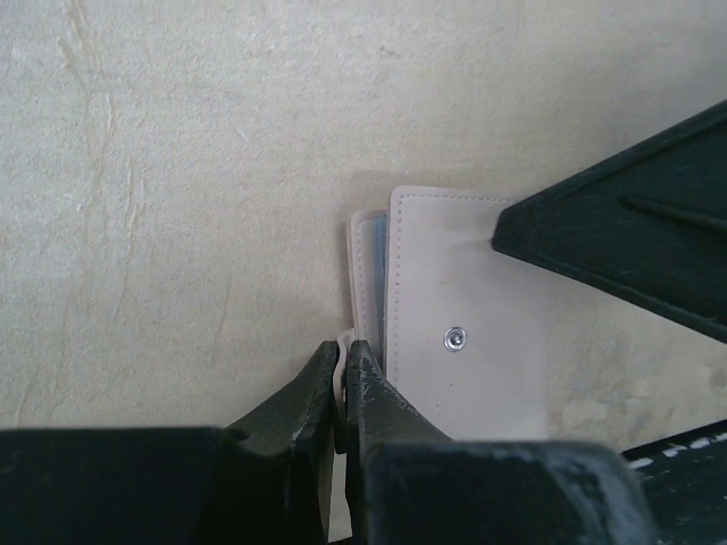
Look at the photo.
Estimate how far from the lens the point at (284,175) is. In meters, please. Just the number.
0.155
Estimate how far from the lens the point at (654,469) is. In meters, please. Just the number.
0.216
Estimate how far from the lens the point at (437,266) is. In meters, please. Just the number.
0.151
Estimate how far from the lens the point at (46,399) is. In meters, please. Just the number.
0.138
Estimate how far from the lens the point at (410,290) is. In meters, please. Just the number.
0.149
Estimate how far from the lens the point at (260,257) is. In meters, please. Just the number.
0.155
